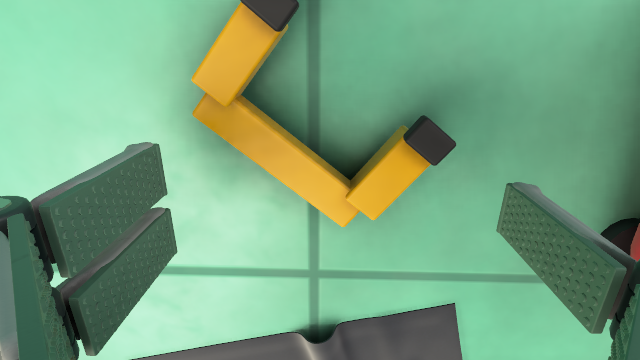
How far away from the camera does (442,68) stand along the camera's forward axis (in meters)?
0.191

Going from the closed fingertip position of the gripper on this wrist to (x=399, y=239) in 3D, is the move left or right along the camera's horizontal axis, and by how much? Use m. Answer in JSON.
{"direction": "right", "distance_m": 0.046}

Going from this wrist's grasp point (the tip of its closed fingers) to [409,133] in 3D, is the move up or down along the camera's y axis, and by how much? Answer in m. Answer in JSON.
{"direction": "up", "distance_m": 0.035}

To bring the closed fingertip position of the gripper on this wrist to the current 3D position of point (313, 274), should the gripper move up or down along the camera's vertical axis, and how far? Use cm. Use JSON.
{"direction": "down", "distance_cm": 5.3}

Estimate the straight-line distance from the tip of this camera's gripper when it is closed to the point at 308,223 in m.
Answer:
0.058

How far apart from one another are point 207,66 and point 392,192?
0.373 ft

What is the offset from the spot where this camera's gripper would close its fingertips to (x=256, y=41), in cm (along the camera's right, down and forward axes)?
(-3.6, -7.7, -1.1)

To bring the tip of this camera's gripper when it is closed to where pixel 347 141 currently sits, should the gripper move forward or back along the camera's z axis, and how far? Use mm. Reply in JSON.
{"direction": "forward", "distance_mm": 33}

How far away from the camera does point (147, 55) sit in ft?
0.635

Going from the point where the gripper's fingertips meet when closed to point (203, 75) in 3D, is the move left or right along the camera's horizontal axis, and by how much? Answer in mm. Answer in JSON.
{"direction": "left", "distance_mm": 63}

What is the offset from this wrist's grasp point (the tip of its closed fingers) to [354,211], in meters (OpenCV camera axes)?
(0.013, 0.006, 0.025)

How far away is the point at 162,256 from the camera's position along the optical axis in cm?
17.2

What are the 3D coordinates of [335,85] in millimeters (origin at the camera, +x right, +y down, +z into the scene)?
(9, -53, 196)

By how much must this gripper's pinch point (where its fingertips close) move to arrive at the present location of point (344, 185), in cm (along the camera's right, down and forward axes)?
(0.7, -0.9, 2.0)

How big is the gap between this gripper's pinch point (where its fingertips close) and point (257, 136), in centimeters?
5.4

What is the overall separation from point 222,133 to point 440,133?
11.1 cm

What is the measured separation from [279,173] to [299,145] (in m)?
0.019

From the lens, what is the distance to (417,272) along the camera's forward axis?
24.0 centimetres

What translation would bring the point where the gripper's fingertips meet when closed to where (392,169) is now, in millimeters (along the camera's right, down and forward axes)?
(32, -17, 11)

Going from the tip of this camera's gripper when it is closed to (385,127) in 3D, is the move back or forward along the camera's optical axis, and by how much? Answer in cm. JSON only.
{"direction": "forward", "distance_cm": 2.9}
